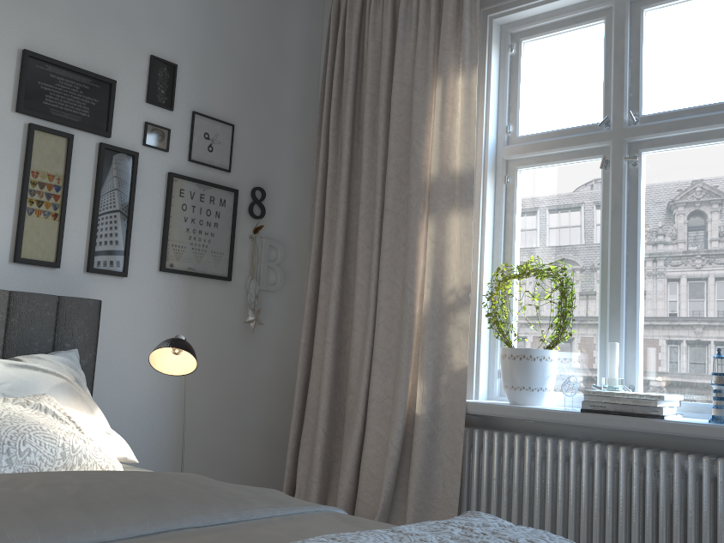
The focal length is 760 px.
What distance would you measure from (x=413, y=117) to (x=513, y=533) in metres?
2.05

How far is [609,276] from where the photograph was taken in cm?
281

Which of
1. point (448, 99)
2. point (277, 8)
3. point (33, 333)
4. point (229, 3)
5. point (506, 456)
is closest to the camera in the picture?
point (33, 333)

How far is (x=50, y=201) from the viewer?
277cm

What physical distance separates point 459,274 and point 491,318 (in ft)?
0.83

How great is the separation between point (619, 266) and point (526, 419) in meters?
0.67

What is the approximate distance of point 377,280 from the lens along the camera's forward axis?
3120 millimetres

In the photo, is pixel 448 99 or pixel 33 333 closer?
pixel 33 333

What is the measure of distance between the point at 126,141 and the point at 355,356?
1261 mm

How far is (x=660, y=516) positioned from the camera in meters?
2.38

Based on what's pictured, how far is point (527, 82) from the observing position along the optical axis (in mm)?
3206

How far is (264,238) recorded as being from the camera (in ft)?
11.7

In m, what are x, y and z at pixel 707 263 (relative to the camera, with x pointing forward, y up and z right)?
(2.64, 0.03, 1.20)

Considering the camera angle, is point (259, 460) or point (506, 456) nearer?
point (506, 456)

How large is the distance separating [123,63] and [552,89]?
174 cm

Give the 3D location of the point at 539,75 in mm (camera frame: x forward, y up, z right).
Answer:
(3173, 817, 740)

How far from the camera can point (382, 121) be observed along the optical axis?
127 inches

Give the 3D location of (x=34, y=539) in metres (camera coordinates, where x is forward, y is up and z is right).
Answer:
(1.24, -0.44, -0.53)

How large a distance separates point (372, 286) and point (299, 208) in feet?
2.65

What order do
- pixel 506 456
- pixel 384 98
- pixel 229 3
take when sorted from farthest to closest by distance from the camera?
pixel 229 3 → pixel 384 98 → pixel 506 456

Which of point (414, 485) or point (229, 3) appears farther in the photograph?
point (229, 3)

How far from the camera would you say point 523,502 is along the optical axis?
269 cm

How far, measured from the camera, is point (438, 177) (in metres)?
2.98
